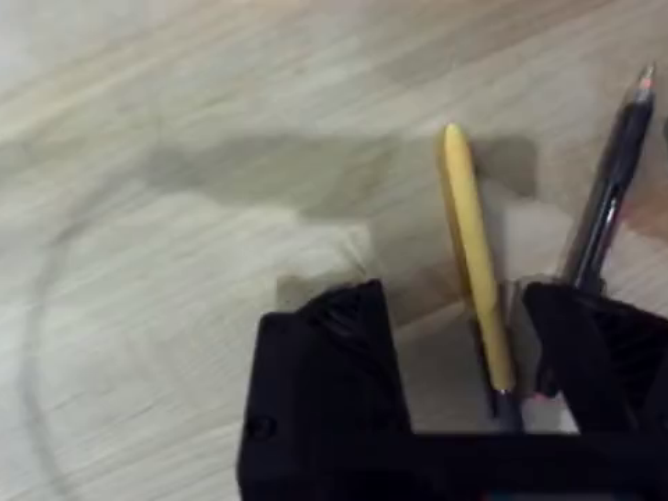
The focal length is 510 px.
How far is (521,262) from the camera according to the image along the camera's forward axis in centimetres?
21.8

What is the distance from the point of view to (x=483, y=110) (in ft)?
0.706

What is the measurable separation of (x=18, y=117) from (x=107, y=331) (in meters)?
0.097

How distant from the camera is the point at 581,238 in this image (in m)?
0.215

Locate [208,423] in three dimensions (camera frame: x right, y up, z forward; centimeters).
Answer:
(-5.4, -7.4, 21.7)

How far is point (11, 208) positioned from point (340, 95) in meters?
0.145

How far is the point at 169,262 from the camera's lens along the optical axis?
0.705 feet

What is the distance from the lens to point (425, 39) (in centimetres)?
21.4

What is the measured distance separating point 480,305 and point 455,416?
0.169ft

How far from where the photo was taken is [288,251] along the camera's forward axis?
0.708 feet

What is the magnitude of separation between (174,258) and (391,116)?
0.110 m

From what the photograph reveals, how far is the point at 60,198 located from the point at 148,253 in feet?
0.141

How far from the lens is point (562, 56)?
215mm

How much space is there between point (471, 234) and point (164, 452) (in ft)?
0.522

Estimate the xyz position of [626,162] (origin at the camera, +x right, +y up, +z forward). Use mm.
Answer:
(120, 36, 207)

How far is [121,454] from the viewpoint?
21.7 cm

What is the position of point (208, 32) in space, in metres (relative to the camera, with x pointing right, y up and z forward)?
(-0.052, 0.091, 0.213)

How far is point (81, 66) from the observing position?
21.3 centimetres
